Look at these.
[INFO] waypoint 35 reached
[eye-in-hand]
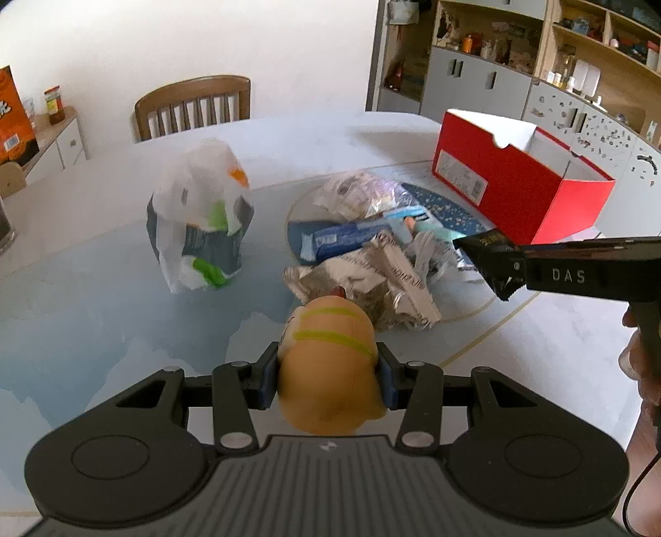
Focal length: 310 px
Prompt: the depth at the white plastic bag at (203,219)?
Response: Close to 195 mm.

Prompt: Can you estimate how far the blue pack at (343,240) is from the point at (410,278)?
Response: Around 76 mm.

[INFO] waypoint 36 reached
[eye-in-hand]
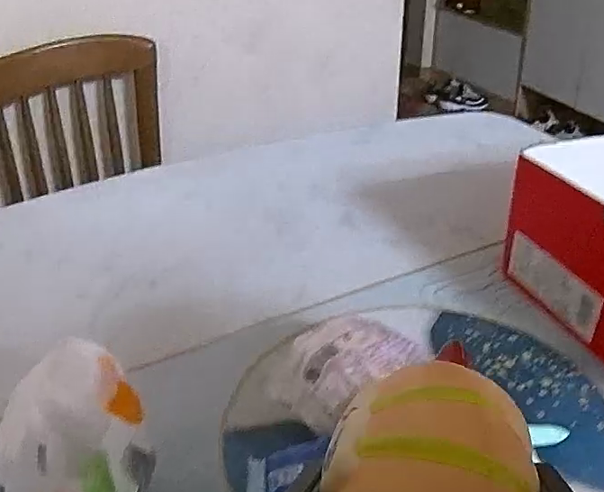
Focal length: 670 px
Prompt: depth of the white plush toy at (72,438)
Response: Estimated at 270 mm.

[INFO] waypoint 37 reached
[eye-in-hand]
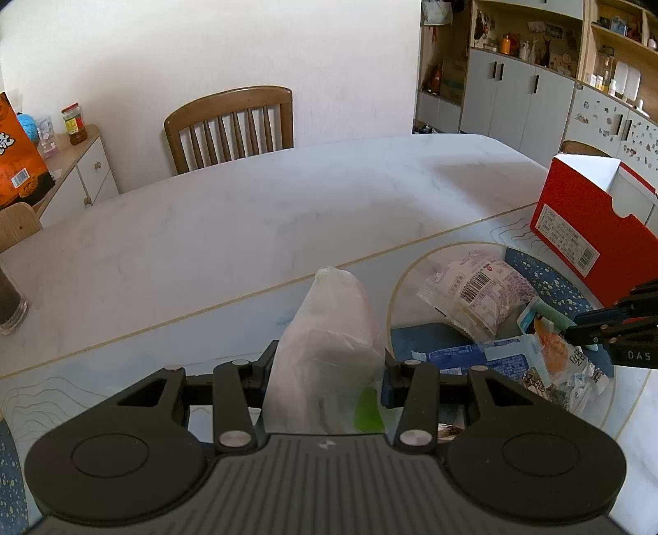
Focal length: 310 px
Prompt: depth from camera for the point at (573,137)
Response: The point at (573,137) sits about 1372 mm away.

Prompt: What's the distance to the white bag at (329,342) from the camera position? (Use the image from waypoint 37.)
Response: Around 93 mm.

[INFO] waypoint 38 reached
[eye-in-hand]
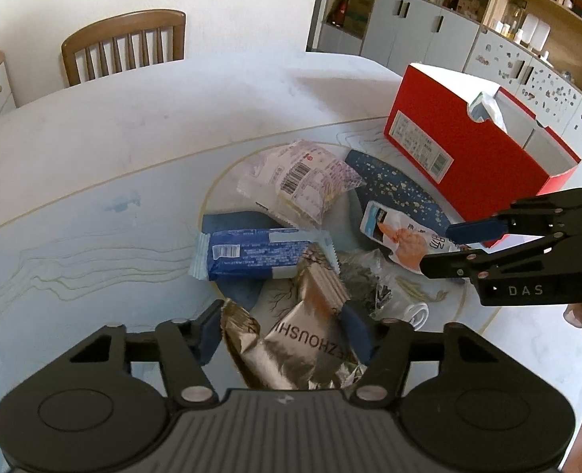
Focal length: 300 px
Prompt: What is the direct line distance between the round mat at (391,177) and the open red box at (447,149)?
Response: Roughly 74 mm.

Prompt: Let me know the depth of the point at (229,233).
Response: Close to 212 mm.

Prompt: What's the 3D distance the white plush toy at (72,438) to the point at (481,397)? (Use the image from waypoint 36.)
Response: Approximately 203 mm.

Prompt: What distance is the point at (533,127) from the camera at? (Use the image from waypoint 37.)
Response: The point at (533,127) sits about 1647 mm away.

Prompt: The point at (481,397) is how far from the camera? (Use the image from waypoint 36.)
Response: Close to 127 mm.

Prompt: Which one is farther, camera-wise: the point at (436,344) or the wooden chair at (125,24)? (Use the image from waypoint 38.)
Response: The more distant is the wooden chair at (125,24).

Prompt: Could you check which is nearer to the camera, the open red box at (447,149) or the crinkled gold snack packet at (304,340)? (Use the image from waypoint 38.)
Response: The crinkled gold snack packet is in front.

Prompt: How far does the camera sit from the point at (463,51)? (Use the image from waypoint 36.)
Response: The camera is 3127 mm from the point at (463,51).

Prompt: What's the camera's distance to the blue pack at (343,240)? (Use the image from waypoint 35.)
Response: Depth: 274 mm.

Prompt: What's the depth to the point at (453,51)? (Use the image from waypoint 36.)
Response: That's 3181 mm.

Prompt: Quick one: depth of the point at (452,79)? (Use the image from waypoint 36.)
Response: The camera is 3156 mm from the point at (452,79).

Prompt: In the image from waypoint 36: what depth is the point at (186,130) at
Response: 1400 mm.

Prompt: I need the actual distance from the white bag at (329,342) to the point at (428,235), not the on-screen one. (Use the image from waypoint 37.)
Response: roughly 272 mm

